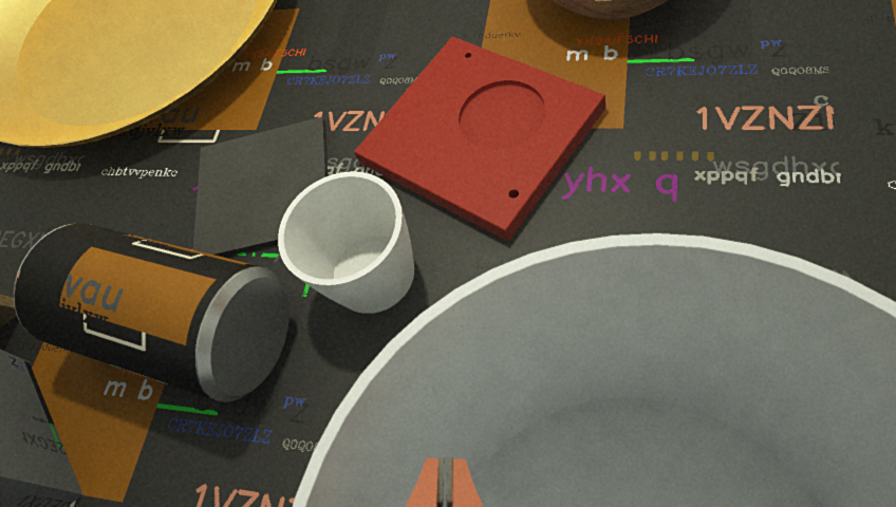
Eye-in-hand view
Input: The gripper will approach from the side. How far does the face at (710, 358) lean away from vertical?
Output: 1°
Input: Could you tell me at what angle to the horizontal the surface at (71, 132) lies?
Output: 26°
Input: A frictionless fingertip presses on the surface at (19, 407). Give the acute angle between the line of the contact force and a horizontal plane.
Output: 0°
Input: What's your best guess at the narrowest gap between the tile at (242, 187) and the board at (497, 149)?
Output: 2.0 cm
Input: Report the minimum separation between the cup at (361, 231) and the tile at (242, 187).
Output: 1.6 cm
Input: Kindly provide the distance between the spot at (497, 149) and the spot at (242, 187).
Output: 15.5 cm
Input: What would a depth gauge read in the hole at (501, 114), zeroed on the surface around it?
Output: 0.4 cm
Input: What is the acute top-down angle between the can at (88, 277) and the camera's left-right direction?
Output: 20°
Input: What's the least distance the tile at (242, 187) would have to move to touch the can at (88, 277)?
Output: 1.5 cm
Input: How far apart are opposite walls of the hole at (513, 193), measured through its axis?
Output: 0.6 cm
